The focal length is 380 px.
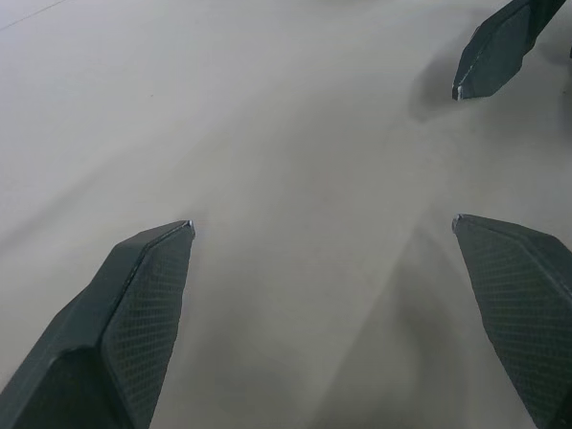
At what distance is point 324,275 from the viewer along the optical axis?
0.382 feet

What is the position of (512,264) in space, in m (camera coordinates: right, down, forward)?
(0.046, 0.010, 0.074)

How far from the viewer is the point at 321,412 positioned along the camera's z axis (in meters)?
0.09

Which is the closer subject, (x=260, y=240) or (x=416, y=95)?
(x=260, y=240)

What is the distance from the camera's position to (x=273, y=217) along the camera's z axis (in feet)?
0.42

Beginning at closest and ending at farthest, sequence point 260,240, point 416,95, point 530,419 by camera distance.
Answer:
point 530,419 → point 260,240 → point 416,95

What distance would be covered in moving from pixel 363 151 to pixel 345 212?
0.100 ft

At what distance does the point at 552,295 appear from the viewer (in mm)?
62

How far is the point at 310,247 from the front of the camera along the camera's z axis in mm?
122

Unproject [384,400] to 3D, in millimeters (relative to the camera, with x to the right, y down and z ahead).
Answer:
(25, 47, 93)

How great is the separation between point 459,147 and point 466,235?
0.06 metres

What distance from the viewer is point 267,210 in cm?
13.0

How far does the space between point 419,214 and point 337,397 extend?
0.07m

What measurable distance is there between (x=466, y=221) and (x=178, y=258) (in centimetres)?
7.3

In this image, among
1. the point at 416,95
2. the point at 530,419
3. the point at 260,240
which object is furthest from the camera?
the point at 416,95

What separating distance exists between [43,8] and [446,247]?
27.6 cm

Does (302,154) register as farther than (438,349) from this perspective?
Yes

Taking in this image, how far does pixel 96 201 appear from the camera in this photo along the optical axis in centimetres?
13.5

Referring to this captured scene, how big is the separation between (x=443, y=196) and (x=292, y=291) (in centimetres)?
6.3

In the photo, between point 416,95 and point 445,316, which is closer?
point 445,316

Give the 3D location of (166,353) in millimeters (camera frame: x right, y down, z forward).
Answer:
(-25, 29, 79)

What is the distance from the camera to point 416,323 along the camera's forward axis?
0.11m

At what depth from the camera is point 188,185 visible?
13.7cm
